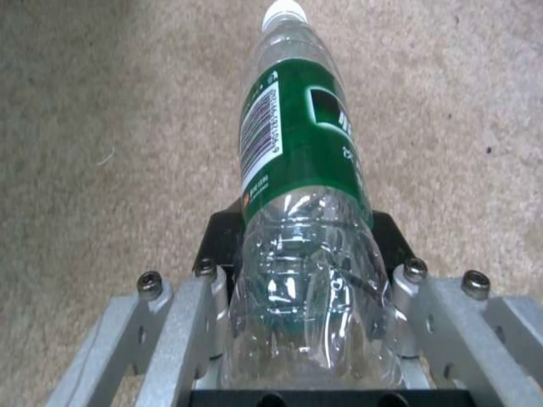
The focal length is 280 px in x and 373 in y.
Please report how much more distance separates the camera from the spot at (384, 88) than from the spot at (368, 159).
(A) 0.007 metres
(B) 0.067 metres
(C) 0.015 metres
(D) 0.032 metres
D
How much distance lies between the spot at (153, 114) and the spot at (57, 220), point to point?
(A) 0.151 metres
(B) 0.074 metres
B
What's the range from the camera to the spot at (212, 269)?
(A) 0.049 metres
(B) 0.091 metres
B
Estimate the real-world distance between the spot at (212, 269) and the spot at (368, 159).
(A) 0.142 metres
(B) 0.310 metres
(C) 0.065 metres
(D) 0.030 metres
A
